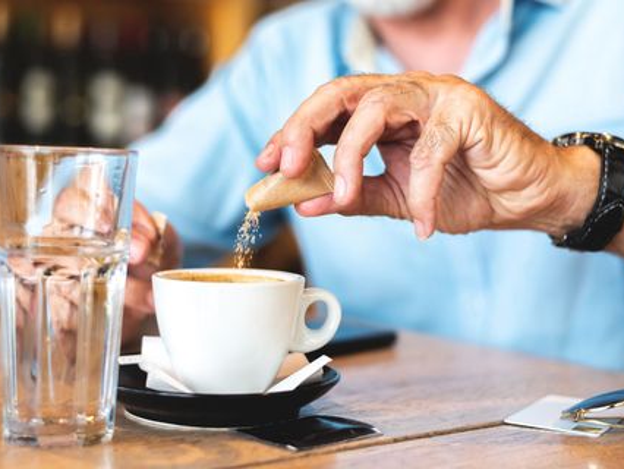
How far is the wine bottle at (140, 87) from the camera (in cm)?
274.4
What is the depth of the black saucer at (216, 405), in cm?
72.3
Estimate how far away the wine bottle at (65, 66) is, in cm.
266.2
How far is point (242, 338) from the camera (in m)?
0.74
